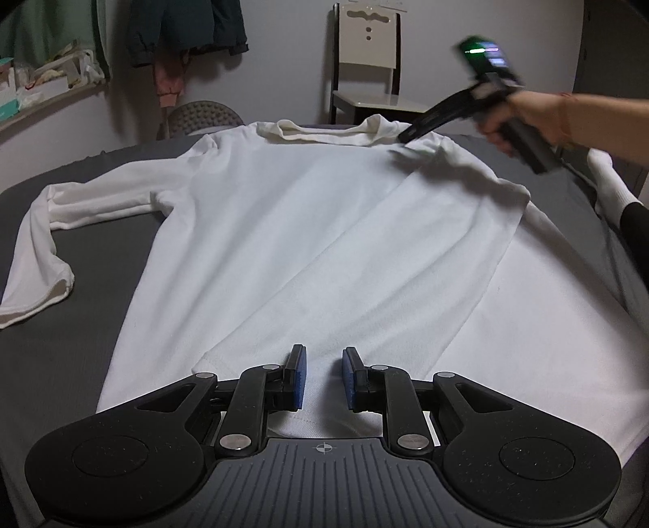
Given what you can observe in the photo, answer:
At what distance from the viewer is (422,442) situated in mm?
58

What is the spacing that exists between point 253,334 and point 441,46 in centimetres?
184.3

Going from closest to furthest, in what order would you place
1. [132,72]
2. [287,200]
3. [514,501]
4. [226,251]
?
1. [514,501]
2. [226,251]
3. [287,200]
4. [132,72]

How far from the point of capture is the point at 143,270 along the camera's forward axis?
19.6 cm

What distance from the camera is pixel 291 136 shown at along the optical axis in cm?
40.1

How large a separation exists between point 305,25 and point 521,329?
1578mm

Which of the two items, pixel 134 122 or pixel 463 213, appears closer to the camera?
pixel 463 213

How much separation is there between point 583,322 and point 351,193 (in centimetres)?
25.3

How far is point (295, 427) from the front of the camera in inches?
5.10

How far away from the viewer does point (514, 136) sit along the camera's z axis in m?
0.254

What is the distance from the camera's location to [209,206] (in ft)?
0.853

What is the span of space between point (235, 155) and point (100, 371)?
0.301m

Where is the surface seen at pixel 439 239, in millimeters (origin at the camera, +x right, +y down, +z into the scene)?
(99, -38, 248)

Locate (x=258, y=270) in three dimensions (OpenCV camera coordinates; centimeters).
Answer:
(-4.5, -0.9, 20.5)

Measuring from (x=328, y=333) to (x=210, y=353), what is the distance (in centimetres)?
6.7

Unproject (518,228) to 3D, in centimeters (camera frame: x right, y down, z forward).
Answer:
(21.1, -5.9, 28.1)

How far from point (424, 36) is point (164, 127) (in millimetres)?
1415

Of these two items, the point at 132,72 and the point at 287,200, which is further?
the point at 132,72

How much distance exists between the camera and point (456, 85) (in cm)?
139.1

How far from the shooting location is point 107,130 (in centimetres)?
86.9

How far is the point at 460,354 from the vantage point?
0.538 ft

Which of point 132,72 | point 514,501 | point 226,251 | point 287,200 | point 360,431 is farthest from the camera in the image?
point 132,72

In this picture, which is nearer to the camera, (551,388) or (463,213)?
(551,388)
